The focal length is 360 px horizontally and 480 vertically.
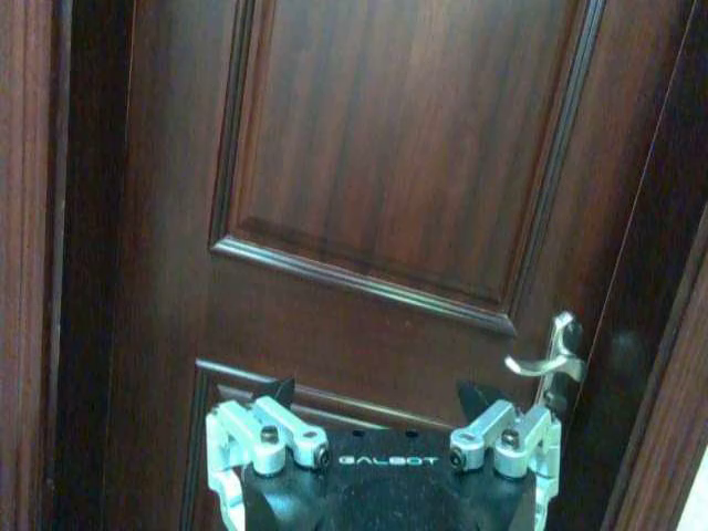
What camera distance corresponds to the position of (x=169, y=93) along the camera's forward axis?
487 mm

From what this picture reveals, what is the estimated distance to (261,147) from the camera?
1.670 feet

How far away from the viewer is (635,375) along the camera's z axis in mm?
486

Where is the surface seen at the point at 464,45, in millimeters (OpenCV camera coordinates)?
(144, -228, 494)

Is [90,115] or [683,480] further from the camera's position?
[683,480]

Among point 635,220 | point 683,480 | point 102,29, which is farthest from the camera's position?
point 635,220

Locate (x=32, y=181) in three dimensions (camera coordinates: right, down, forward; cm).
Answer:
(-35.3, -6.9, 38.9)

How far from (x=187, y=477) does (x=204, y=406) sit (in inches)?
3.96

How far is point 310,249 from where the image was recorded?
53.3 cm

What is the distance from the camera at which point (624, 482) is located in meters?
0.48

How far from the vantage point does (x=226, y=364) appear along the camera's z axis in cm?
55.0

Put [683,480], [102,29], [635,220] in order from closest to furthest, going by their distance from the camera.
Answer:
[102,29] < [683,480] < [635,220]

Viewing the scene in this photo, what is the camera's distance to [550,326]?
0.56 meters

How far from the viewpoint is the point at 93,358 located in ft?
1.61

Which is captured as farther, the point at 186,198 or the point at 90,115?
the point at 186,198

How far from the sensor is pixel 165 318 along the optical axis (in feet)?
1.76

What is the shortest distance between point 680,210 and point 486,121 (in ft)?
0.85

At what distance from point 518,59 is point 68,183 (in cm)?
57.3

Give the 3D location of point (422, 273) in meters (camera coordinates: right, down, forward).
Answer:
(0.094, 0.006, 0.543)

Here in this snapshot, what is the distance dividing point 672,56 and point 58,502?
93.7 centimetres

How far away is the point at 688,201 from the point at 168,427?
76.5cm

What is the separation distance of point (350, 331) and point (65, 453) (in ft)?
1.29

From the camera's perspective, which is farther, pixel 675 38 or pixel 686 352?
pixel 675 38
